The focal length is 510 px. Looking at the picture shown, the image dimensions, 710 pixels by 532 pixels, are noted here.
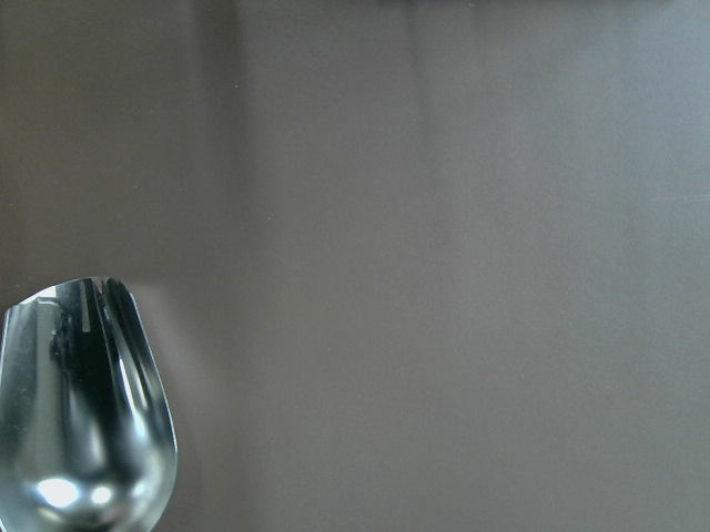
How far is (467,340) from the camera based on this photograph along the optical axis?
30.8cm

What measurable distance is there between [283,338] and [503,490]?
16.2 centimetres

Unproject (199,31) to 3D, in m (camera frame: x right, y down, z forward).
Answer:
(-0.091, -0.135, 0.296)

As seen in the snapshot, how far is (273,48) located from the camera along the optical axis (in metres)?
0.298

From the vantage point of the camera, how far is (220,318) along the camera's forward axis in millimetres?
301

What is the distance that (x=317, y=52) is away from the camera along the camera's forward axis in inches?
11.80

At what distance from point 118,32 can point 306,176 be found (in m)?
0.135

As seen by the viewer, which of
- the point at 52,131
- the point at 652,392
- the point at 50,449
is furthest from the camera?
the point at 652,392

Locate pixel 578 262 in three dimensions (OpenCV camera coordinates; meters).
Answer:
(0.134, -0.001, 0.310)

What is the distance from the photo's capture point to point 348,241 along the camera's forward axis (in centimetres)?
30.4

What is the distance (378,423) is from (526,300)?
0.116 m

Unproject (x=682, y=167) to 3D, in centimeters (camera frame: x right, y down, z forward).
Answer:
(19.9, -5.9, 31.2)

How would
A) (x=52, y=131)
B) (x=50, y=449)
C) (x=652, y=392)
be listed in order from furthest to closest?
(x=652, y=392) > (x=52, y=131) > (x=50, y=449)

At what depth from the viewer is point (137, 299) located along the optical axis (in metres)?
0.298

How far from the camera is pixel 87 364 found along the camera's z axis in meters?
0.278

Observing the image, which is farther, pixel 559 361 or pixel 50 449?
pixel 559 361

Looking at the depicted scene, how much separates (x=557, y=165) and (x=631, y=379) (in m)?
0.139

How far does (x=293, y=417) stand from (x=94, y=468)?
0.355ft

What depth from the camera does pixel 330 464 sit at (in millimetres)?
306

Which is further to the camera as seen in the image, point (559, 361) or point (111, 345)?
point (559, 361)

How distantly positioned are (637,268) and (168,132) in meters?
0.291

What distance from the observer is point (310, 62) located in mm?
300
